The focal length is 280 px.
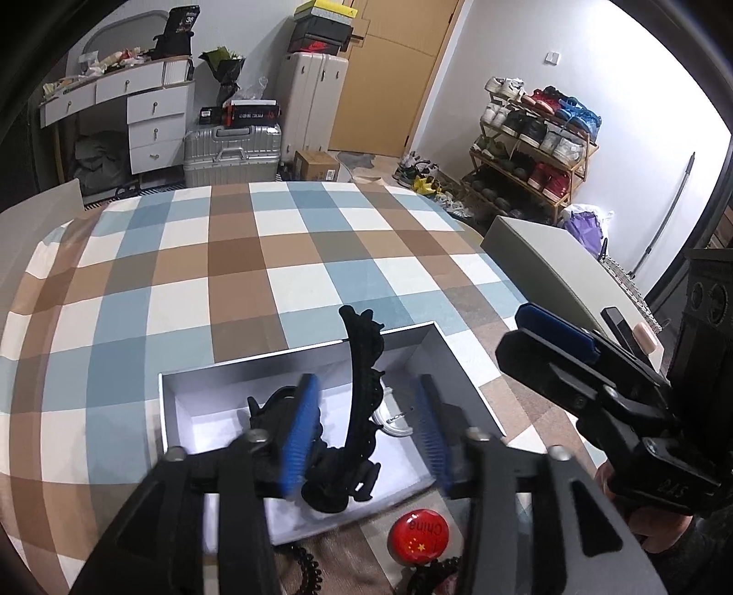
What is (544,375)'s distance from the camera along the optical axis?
87 millimetres

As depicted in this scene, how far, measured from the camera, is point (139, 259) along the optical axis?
24.0cm

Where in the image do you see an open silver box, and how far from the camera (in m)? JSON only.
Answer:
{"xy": [293, 361], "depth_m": 0.160}

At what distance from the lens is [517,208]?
1.288 m

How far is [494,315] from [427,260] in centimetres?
11.4

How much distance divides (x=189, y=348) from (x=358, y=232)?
0.848 ft

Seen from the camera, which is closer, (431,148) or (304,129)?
(304,129)

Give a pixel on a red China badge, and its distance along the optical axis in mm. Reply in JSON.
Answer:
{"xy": [419, 533], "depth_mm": 142}

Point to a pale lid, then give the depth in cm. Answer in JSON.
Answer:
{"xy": [182, 435], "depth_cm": 12.8}

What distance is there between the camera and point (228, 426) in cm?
16.6

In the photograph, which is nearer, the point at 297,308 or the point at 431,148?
the point at 297,308

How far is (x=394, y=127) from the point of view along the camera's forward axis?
196.0 cm

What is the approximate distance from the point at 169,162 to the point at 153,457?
158.3 centimetres

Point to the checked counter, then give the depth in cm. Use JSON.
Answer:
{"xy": [183, 284], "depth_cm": 23.8}

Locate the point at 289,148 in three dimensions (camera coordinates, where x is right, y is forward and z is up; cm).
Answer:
(-42.5, 131.6, 89.8)

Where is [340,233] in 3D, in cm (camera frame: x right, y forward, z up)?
(-3.5, 36.0, 10.4)

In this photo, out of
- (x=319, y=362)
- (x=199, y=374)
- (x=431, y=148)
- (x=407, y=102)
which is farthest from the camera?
(x=431, y=148)

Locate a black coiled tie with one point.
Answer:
(307, 568)

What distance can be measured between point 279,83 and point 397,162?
3.949 feet

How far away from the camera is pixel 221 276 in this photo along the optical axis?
0.258 meters

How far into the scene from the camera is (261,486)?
61mm

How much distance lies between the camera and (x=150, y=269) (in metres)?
0.237
